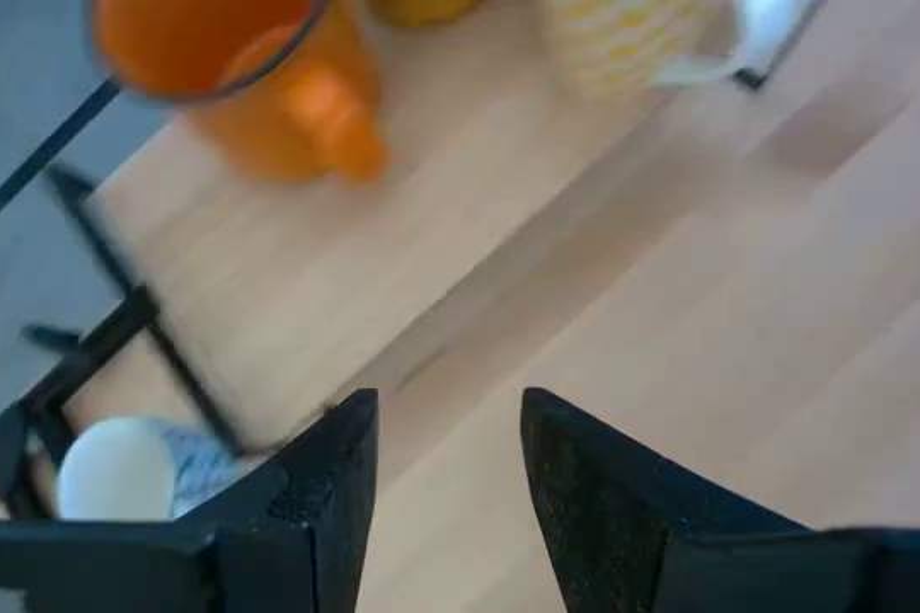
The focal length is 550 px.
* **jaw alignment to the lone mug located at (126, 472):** Left: 18 cm, down: 15 cm
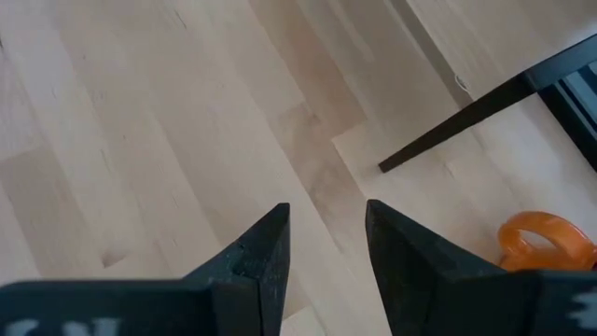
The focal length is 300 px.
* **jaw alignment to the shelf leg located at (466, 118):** Right: 9 cm, up: 2 cm
